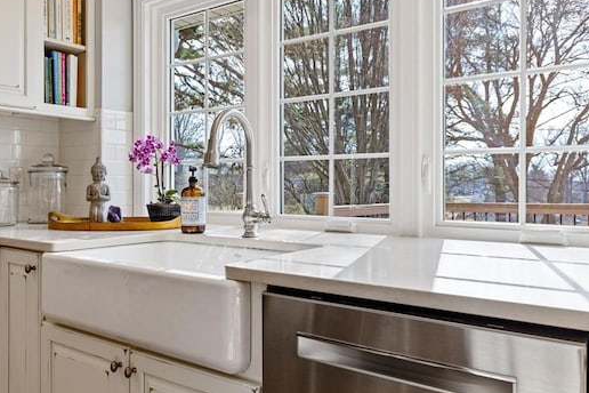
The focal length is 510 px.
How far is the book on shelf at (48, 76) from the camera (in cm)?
245.3
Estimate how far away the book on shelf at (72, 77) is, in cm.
254.9
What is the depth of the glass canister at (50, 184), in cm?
252.1
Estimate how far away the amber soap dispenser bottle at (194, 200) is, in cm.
201.0
